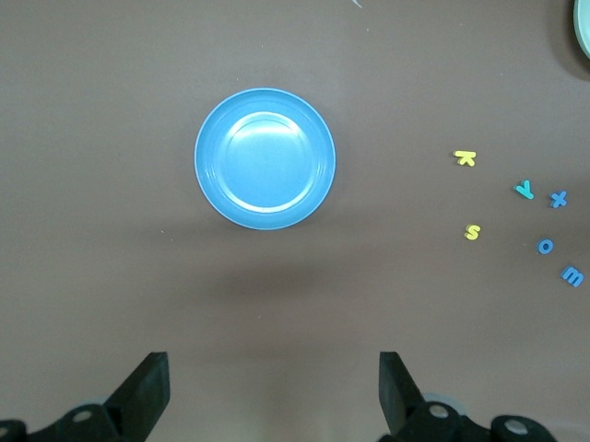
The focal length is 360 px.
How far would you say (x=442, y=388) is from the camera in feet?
2.085

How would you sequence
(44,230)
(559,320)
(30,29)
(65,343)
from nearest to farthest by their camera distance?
1. (30,29)
2. (44,230)
3. (65,343)
4. (559,320)

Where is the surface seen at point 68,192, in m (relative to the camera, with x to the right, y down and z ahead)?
(-0.329, -0.046, 0.508)

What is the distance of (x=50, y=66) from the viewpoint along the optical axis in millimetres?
473

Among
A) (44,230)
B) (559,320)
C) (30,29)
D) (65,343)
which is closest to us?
(30,29)

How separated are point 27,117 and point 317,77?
0.403m

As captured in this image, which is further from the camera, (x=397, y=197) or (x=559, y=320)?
(x=559, y=320)

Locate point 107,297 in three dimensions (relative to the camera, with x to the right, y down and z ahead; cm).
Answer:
(-29.3, 11.2, 54.5)

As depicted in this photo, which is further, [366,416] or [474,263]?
[366,416]

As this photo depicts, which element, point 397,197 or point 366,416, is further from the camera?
point 366,416

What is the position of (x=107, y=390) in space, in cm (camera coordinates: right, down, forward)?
(-31.0, 27.0, 57.6)

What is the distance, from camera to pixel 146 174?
513 mm

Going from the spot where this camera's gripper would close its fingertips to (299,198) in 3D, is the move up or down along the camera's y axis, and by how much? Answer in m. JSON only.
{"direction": "up", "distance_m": 0.102}

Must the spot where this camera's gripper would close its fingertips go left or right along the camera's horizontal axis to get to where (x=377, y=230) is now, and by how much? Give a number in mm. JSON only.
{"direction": "right", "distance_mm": 136}

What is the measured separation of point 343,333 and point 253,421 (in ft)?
0.725

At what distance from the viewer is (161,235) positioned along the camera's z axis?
0.533m

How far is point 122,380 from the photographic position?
22.62 inches

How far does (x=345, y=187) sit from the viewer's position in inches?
21.44

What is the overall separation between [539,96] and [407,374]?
23.17 inches

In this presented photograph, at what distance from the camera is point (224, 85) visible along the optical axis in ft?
1.635

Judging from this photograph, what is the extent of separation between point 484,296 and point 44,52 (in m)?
0.754

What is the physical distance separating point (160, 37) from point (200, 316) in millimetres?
409

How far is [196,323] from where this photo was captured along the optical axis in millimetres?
567

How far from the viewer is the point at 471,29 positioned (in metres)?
0.514

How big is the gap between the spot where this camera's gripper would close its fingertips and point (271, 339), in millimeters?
440

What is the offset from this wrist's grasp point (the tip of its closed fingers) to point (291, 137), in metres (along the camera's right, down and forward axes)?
(0.001, -0.188, 0.350)

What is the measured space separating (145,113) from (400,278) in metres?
0.461
